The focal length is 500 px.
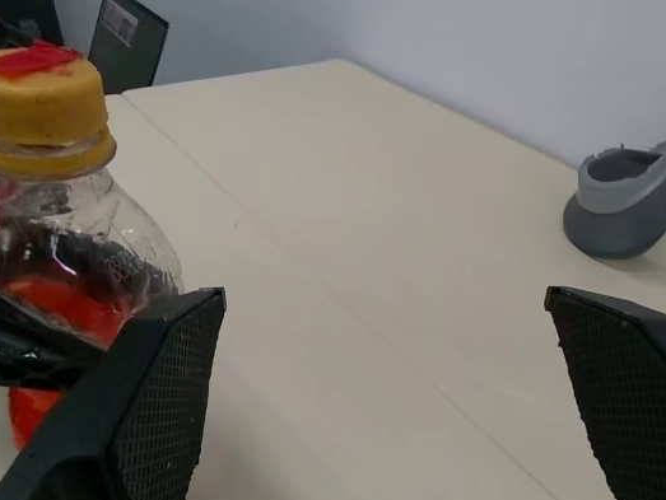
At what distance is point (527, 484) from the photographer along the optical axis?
0.257 metres

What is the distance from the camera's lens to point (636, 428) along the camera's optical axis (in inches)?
2.84

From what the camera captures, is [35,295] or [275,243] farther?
[275,243]

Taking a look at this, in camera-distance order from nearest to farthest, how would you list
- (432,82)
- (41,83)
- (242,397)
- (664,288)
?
(41,83) → (242,397) → (664,288) → (432,82)

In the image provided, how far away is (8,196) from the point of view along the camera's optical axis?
119mm

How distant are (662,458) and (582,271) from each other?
15.04 inches

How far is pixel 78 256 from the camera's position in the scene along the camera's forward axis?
0.127 metres

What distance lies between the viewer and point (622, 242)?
418 mm

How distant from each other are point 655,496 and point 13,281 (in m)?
0.140

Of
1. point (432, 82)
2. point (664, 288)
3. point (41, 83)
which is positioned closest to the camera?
point (41, 83)

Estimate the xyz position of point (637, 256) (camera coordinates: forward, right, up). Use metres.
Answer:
(0.444, 0.274, -0.006)

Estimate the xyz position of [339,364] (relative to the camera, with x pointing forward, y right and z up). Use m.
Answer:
(0.313, 0.005, -0.072)

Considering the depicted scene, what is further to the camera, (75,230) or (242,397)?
(242,397)

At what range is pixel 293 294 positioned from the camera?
36.5 centimetres

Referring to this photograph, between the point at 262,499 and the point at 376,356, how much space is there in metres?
0.116

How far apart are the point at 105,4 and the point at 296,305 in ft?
3.009

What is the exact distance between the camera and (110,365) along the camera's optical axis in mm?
67

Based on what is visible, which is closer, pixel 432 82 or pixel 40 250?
pixel 40 250

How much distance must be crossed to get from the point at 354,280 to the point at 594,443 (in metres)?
0.300

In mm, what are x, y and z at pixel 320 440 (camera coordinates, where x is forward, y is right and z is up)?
(267, -6, -103)

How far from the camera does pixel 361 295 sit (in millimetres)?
370

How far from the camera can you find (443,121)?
0.655 metres

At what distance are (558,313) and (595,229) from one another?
37.7 centimetres
